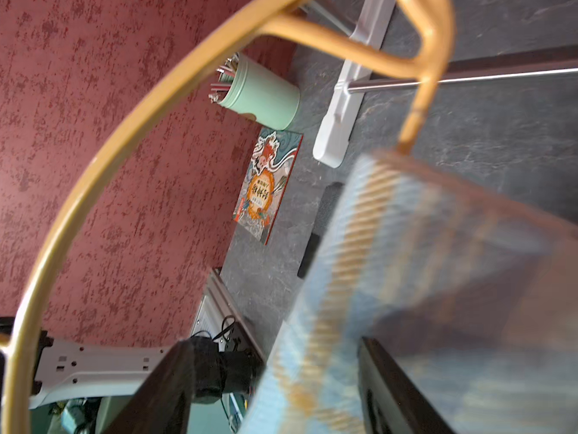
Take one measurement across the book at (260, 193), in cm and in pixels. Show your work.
Physical size ≈ 23.1 cm
Edge pixels: (248, 230), (282, 131)
Apparent size = sqrt((282 - 248)^2 + (230 - 131)^2) = 105 px
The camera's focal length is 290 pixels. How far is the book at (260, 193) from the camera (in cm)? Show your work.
Depth = focal length * physical size / apparent size = 290 * 23.1 / 105 = 63.8 cm
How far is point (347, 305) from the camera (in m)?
0.099
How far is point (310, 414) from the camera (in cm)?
10.6
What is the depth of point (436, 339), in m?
0.100
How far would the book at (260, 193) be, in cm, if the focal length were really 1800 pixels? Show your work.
Depth = focal length * physical size / apparent size = 1800 * 23.1 / 105 = 396.0 cm
